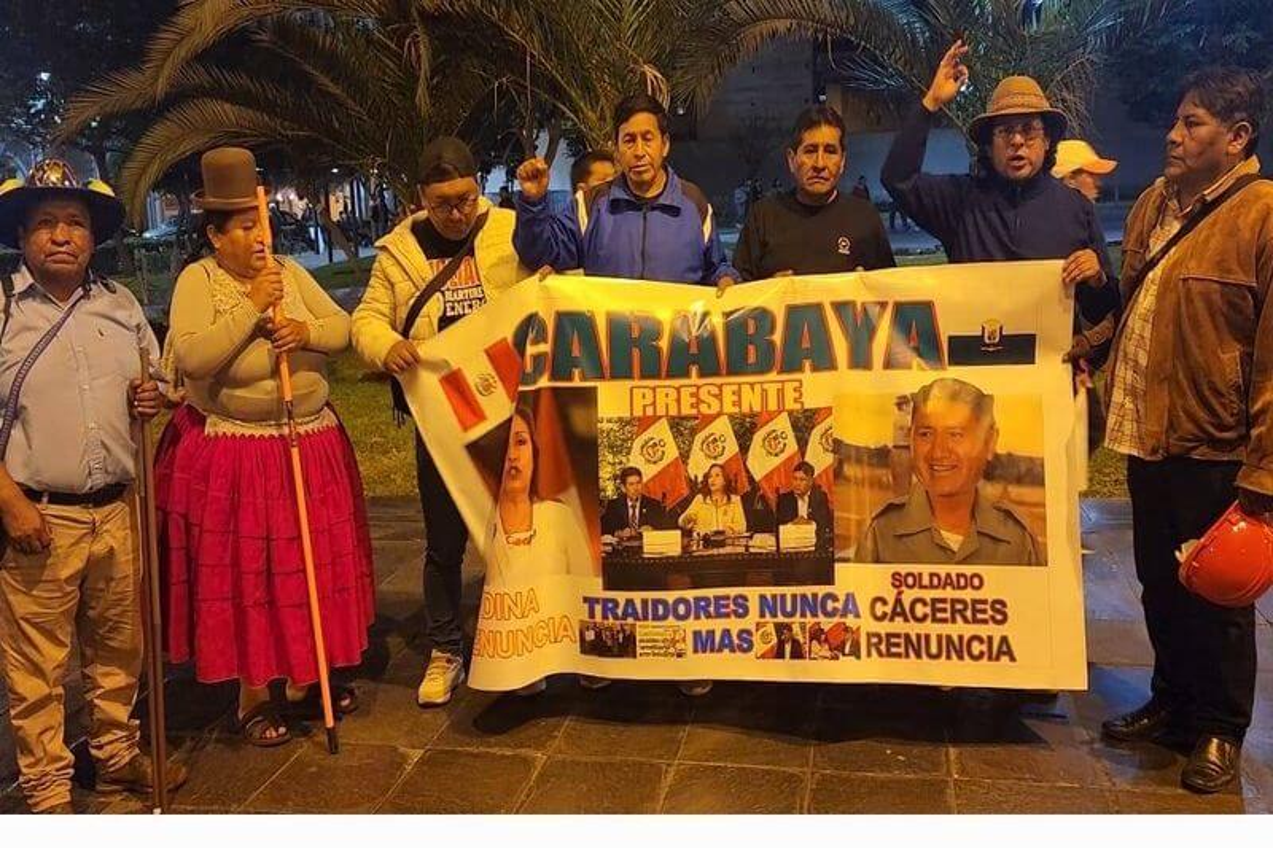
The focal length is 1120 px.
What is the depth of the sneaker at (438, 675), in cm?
401.2
